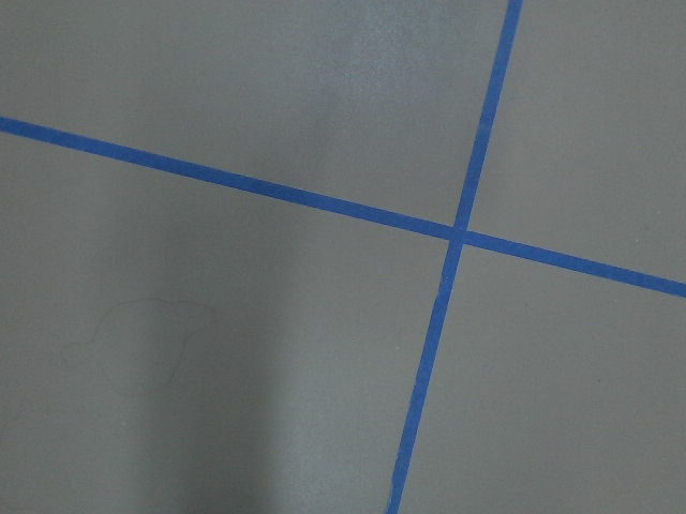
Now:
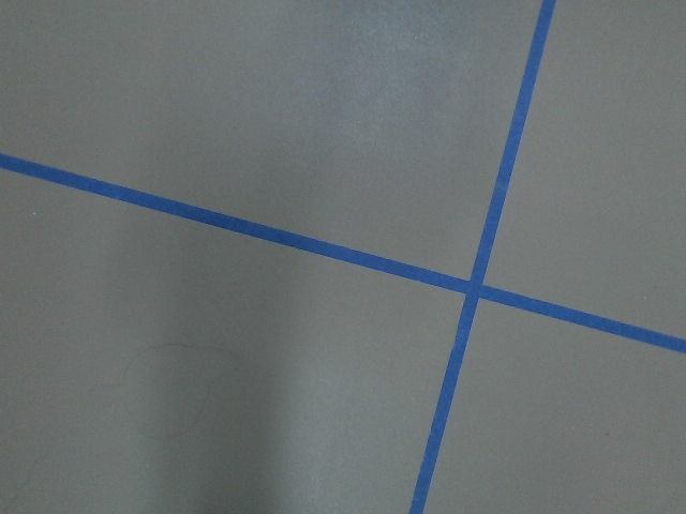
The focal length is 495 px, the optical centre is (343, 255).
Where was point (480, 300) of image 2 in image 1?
[464, 246]
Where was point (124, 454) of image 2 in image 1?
[101, 410]
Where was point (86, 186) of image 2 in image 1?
[54, 134]
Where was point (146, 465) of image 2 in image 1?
[124, 420]
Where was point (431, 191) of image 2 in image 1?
[412, 134]
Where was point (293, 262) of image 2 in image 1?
[270, 210]
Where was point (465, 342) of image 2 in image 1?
[450, 289]
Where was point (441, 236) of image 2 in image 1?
[423, 180]
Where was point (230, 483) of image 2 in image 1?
[211, 437]
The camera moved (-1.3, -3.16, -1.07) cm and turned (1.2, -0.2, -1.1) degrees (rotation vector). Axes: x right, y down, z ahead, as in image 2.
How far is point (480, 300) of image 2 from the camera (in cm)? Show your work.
In image 1: (464, 246)
Lens distortion: small
With the camera's turn undone = (464, 246) rotated by (-1.2, 0.2, 1.1) degrees = (466, 259)
Shift in y = 259 - 300 = -41 px
Pixels from centre = 259 - 255 = 4 px
Depth = (focal length * move down - pixels from centre * move ahead) / shift = (495 * (-3.16) - 4 * (-1.07)) / (-41) = (-1564.2 - (-4.28)) / (-41) = -1559.92 / (-41) = 38.0 cm
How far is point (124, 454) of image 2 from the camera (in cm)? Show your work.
In image 1: (101, 410)
Lens distortion: small
With the camera's turn undone = (101, 410) rotated by (-1.2, 0.2, 1.1) degrees = (98, 416)
Shift in y = 416 - 454 = -38 px
Pixels from centre = 416 - 255 = 161 px
Depth = (focal length * move down - pixels from centre * move ahead) / shift = (495 * (-3.16) - 161 * (-1.07)) / (-38) = (-1564.2 - (-172.27)) / (-38) = -1391.93 / (-38) = 36.6 cm
